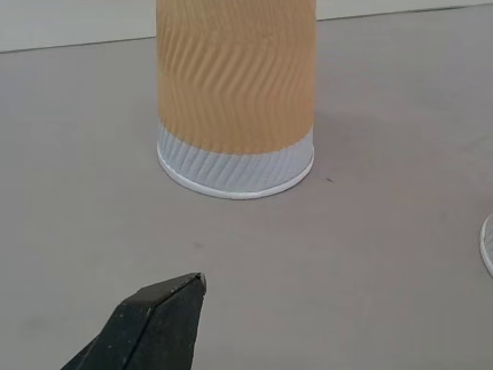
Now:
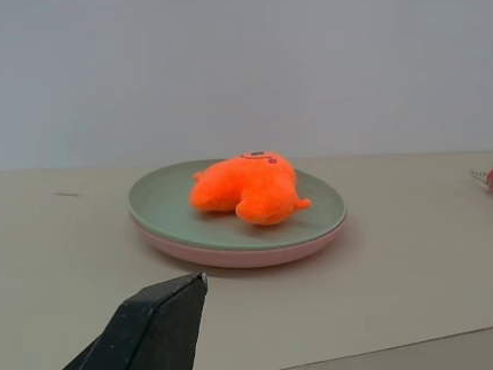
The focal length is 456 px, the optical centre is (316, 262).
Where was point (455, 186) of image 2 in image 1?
out of view
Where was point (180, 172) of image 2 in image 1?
out of view
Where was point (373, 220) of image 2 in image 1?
out of view
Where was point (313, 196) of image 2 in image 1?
out of view
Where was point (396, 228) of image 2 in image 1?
out of view
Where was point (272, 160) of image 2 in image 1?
out of view
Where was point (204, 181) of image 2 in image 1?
out of view
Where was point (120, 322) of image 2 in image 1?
on the gripper
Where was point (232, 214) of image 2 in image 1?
out of view
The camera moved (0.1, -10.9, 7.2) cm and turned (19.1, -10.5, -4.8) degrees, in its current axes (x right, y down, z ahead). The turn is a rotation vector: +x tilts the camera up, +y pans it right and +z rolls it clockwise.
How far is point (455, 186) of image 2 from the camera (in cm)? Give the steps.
Match in image 1: out of view, so can't triangulate
Depth: about 59.1 cm
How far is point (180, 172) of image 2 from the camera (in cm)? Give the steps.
Match in image 1: out of view, so can't triangulate
Depth: about 46.6 cm
